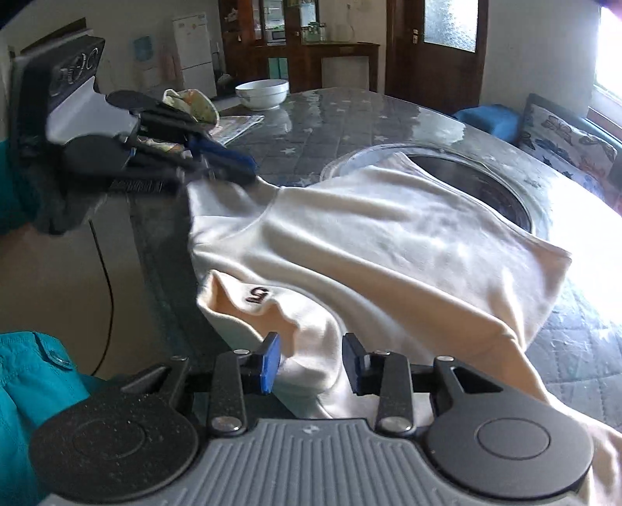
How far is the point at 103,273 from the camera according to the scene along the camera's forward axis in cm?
124.8

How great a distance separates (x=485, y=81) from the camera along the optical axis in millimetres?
1374

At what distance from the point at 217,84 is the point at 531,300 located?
4.63 meters

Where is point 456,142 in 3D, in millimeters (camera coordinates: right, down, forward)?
(281, -246, 467)

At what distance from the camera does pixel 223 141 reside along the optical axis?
0.47m

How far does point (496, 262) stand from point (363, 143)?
300mm

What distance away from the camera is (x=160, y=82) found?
3.10 meters

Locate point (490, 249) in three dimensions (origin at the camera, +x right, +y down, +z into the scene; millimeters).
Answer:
(185, -22, 258)

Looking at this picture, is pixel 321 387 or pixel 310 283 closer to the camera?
pixel 321 387

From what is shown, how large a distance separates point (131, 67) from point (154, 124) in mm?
4498

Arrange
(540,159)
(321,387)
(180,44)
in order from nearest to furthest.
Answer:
(321,387) → (540,159) → (180,44)

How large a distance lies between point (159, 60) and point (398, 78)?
3308mm

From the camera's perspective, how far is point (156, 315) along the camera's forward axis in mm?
228

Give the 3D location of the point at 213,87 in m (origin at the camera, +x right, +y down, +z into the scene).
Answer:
(-1.403, -2.602, 3.354)

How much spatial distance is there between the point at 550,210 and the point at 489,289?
249 mm

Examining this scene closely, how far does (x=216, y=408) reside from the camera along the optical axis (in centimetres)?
6.1

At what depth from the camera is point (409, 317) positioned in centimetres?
18.3

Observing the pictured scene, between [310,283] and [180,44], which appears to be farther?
[180,44]

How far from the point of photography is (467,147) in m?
0.45

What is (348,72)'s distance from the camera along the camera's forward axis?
2.17 meters

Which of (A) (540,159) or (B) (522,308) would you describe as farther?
(A) (540,159)

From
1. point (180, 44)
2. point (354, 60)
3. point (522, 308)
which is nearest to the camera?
point (522, 308)

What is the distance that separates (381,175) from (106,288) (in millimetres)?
1413
